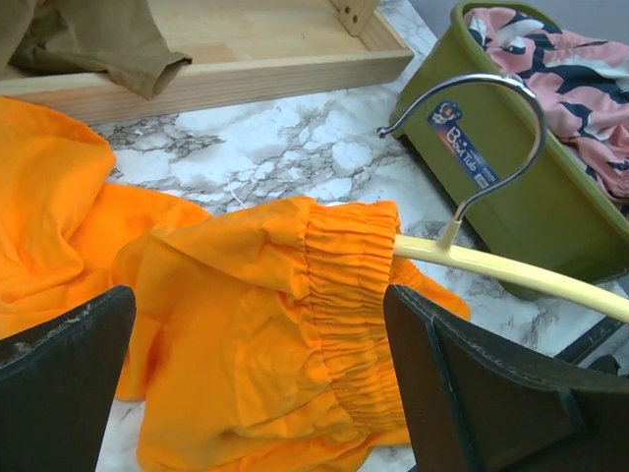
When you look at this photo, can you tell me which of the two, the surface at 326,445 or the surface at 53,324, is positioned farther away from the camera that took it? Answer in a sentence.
As for the surface at 326,445 and the surface at 53,324, the farther away is the surface at 326,445.

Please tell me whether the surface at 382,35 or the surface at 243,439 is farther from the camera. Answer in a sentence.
Of the surface at 382,35 and the surface at 243,439, the one farther from the camera is the surface at 382,35.

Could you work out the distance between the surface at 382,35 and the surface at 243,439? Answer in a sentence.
The direct distance between the surface at 382,35 and the surface at 243,439 works out to 63 cm.

